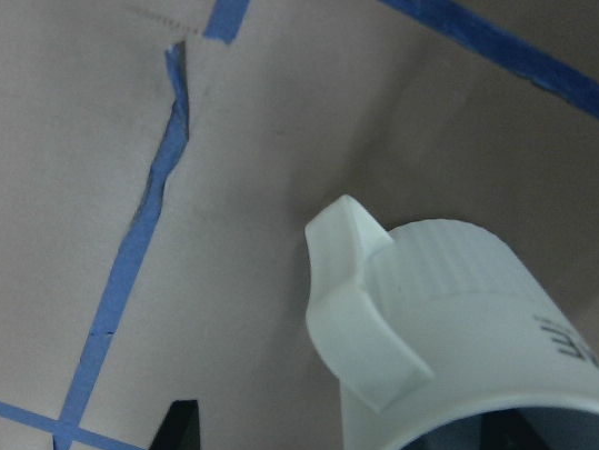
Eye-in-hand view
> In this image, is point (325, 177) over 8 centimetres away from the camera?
yes
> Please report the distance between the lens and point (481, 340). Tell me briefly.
12.8 centimetres from the camera.
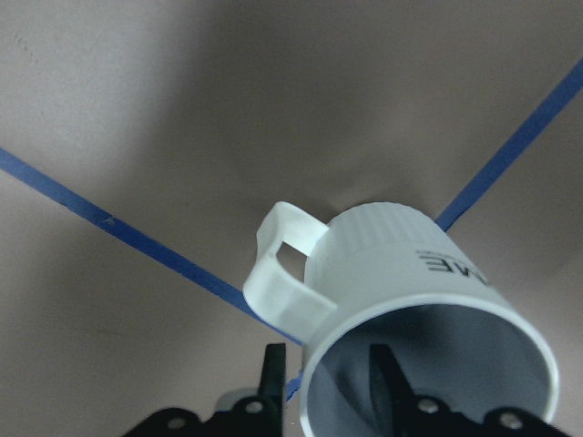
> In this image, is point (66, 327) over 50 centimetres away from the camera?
no
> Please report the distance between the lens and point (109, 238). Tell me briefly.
21.8 centimetres from the camera.
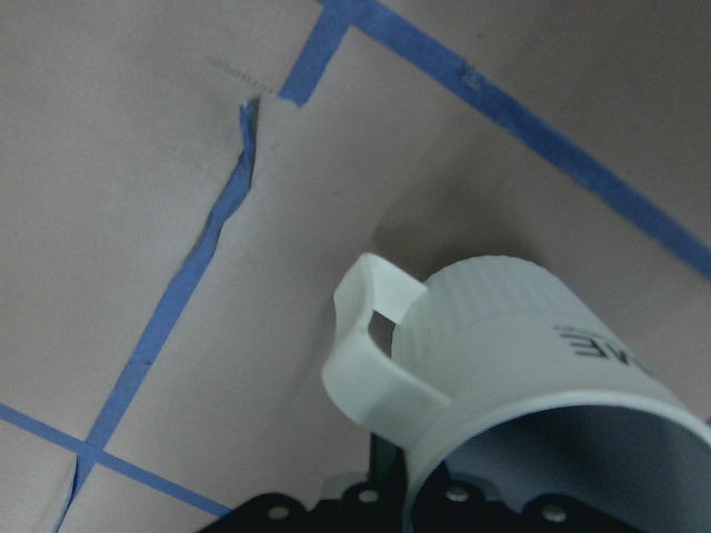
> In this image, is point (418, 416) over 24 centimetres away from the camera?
no
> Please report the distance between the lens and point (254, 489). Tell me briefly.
28.9 centimetres from the camera.
